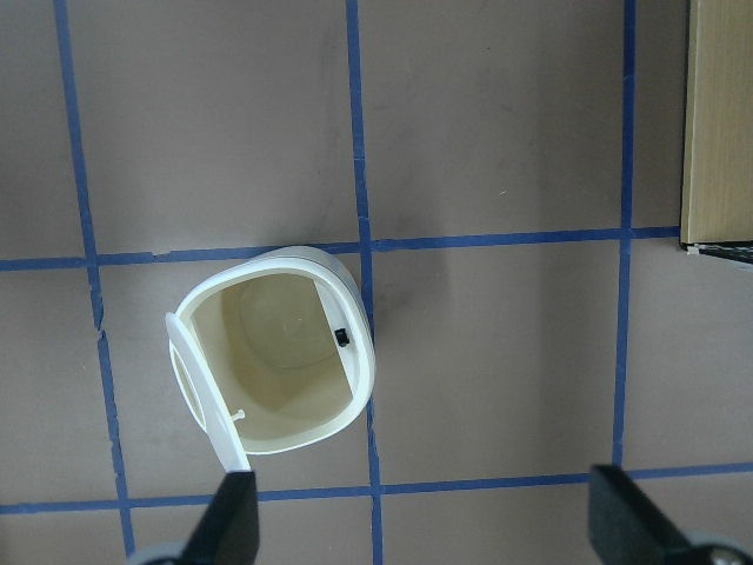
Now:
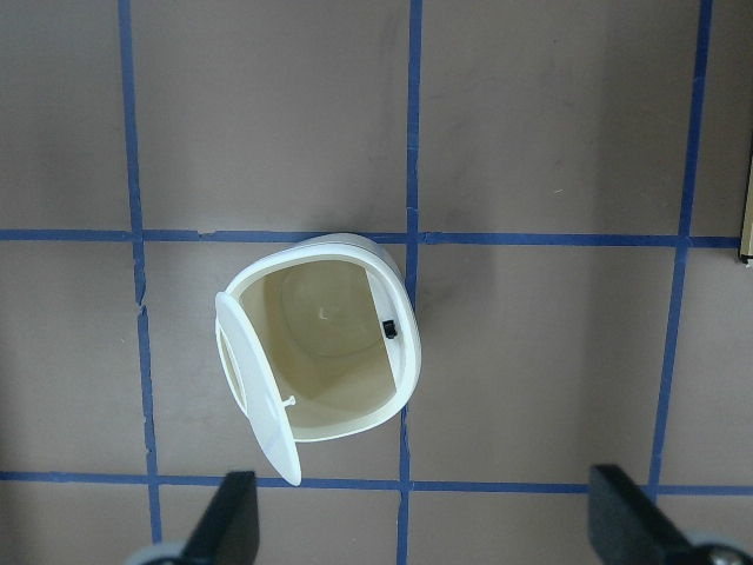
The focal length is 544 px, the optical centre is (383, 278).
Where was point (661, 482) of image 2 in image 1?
[625, 467]
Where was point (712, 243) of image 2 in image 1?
[653, 233]
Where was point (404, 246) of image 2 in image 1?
[357, 255]
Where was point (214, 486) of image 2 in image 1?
[188, 504]
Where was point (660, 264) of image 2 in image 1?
[606, 257]
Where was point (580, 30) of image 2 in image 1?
[512, 36]
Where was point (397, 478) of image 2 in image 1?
[367, 483]
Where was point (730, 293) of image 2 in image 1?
[674, 280]
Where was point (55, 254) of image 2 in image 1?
[10, 285]
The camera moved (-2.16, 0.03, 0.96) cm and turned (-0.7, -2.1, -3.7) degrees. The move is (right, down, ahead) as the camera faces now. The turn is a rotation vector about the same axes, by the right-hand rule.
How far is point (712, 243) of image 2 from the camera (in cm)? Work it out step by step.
Same point in image 1: (653, 233)
Lens distortion: small
Without the rotation = (653, 233) rotated by (0.7, 2.1, 3.7) degrees = (681, 244)
Disparity in x = 681 - 712 = -31 px
Pixels from centre = 681 - 383 = 298 px
Depth = (focal length * move right - pixels from centre * move ahead) / disparity = (544 * (-2.16) - 298 * 0.96) / (-31) = (-1175.04 - 286.08) / (-31) = -1461.12 / (-31) = 47.1 cm
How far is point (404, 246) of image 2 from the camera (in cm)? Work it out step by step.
Same point in image 1: (357, 255)
Lens distortion: small
Without the rotation = (357, 255) rotated by (0.7, 2.1, 3.7) degrees = (379, 247)
Disparity in x = 379 - 404 = -25 px
Pixels from centre = 379 - 383 = -4 px
Depth = (focal length * move right - pixels from centre * move ahead) / disparity = (544 * (-2.16) - (-4) * 0.96) / (-25) = (-1175.04 - (-3.84)) / (-25) = -1171.2 / (-25) = 46.8 cm
